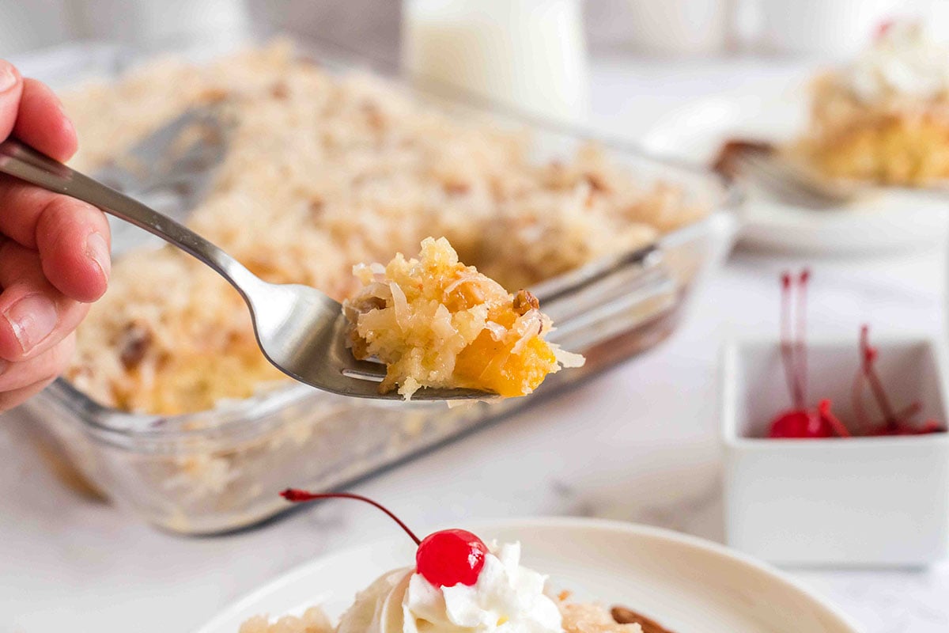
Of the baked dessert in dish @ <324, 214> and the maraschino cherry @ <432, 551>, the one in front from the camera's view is the maraschino cherry.
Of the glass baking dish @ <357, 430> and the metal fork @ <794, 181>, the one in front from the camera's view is the glass baking dish.
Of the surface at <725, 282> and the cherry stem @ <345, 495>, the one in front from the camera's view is the cherry stem @ <345, 495>.
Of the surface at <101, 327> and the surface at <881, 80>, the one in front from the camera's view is the surface at <101, 327>.
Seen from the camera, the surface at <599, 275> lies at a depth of 605 mm.
